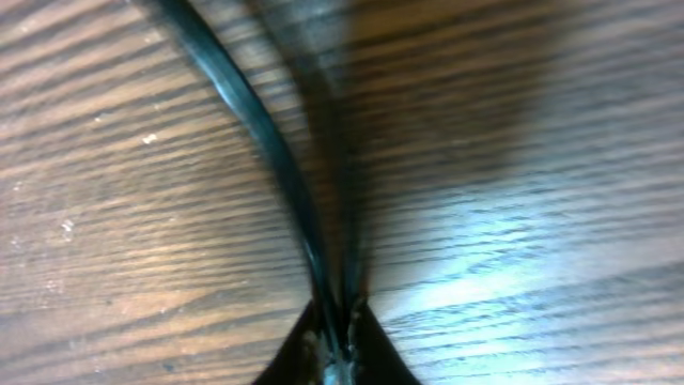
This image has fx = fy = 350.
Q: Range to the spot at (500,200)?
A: About 0.069 m.
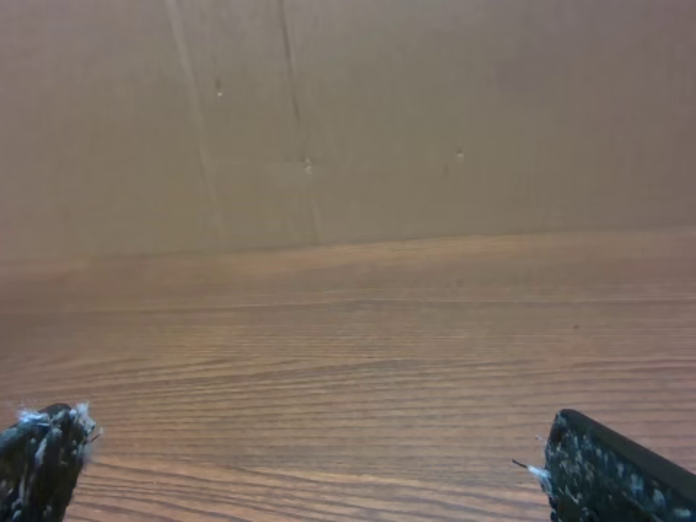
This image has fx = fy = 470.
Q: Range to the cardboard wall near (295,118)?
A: About 0.595 m.
